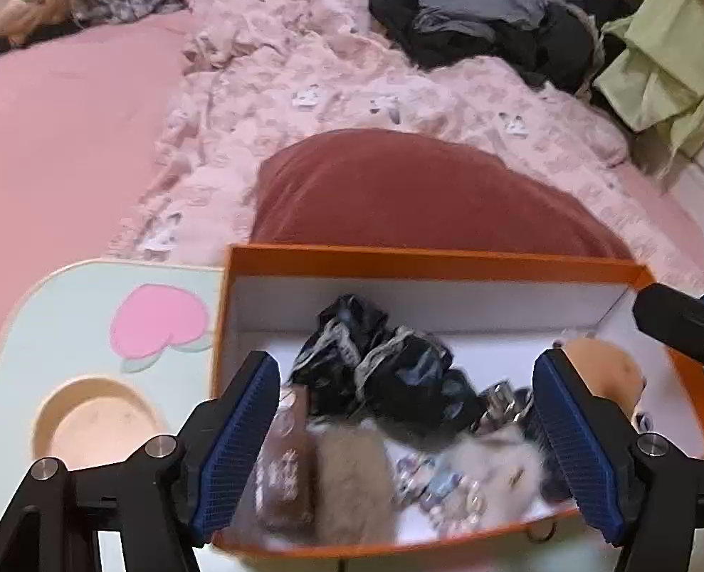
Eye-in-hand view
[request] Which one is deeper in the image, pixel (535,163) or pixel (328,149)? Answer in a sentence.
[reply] Pixel (535,163) is further.
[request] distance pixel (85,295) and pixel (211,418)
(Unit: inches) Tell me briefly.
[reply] About 7.7 in, straight-line.
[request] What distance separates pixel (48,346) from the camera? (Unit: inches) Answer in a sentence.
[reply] The camera is 8.1 in from pixel (48,346).
